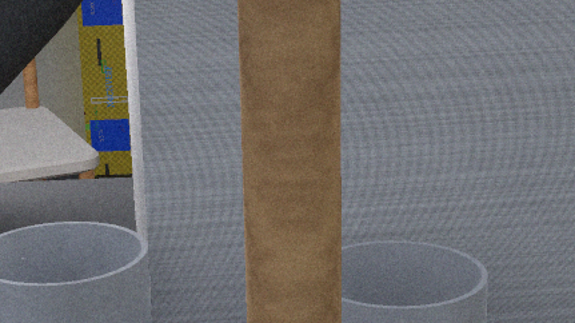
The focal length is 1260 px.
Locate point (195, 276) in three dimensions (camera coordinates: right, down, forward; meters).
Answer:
(-0.048, 0.060, 0.654)

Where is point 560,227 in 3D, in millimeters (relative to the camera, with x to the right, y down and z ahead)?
(146, 35, 678)

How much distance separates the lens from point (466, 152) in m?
0.657

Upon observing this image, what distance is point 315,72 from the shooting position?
0.813ft

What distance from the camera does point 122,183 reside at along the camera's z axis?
1.037 meters

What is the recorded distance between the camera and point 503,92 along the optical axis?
65.1cm

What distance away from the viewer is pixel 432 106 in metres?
0.647

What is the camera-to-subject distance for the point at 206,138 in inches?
24.94

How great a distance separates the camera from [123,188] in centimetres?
102.4

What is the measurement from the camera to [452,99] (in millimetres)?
648

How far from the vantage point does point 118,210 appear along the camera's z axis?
3.193ft

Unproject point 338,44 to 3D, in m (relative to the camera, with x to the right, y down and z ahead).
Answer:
(0.010, -0.023, 0.252)
